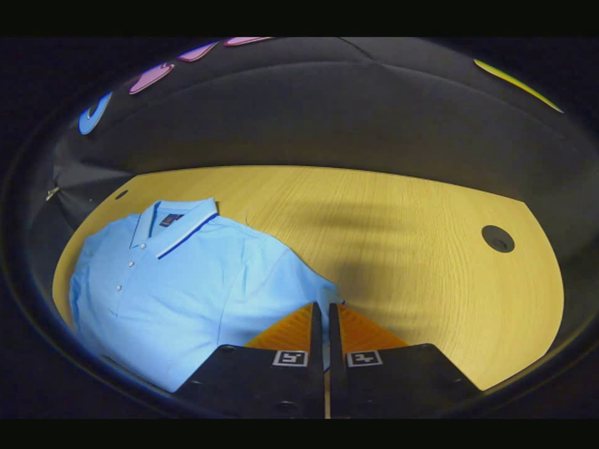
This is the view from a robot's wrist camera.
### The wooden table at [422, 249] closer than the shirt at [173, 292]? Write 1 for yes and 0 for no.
0

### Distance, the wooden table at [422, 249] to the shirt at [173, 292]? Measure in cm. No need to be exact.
29 cm

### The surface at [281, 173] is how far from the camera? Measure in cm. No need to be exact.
32 cm

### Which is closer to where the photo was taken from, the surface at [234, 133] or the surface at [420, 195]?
The surface at [420, 195]

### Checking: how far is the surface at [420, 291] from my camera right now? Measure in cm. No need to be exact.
15 cm

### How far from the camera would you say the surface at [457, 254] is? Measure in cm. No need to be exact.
17 cm

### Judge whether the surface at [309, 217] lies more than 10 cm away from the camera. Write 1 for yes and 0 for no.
1

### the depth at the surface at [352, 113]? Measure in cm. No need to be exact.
22 cm

